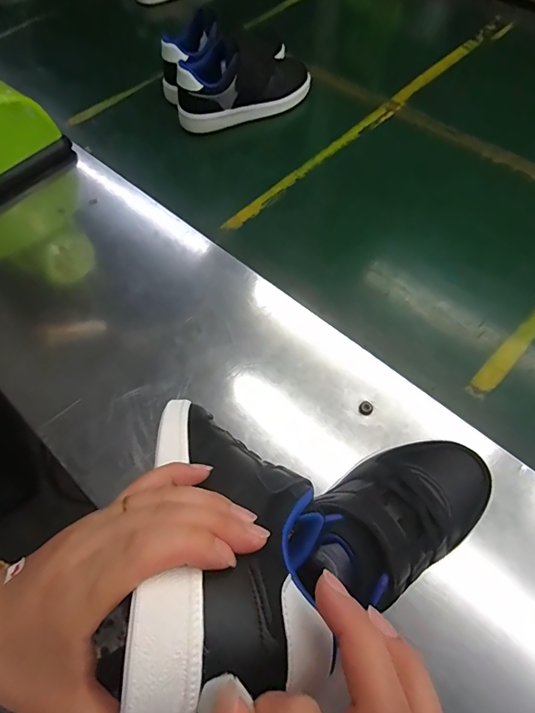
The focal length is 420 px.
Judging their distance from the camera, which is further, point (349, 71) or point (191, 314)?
point (349, 71)

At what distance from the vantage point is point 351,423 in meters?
0.368

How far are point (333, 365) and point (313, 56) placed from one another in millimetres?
954

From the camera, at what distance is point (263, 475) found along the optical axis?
241mm

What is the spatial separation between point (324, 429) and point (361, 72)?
1020 millimetres

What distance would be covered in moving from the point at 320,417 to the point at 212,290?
0.178m

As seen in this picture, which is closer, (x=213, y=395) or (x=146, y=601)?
(x=146, y=601)

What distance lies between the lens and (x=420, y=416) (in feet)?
1.202

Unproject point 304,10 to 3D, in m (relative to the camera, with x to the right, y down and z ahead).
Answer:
(0.080, -0.751, 0.905)

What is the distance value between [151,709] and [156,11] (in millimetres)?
1082

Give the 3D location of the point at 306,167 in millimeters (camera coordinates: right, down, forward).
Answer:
(54, -259, 570)

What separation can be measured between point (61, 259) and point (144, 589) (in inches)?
24.75

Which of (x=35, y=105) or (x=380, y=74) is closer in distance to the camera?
(x=35, y=105)

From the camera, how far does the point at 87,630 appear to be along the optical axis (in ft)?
0.543

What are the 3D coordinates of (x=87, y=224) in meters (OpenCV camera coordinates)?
(-0.220, -0.161, 0.510)

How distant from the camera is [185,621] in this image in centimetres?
15.8

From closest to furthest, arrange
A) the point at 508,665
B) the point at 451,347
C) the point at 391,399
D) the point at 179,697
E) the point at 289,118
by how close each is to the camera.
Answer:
1. the point at 179,697
2. the point at 508,665
3. the point at 391,399
4. the point at 451,347
5. the point at 289,118

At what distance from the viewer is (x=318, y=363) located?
0.396 meters

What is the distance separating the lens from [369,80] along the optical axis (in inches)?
40.65

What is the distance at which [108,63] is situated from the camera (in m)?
0.861

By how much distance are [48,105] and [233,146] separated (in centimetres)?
43.6

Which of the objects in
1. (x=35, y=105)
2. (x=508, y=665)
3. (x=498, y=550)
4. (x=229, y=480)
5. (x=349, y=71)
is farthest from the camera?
(x=349, y=71)

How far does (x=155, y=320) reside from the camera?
42.9cm
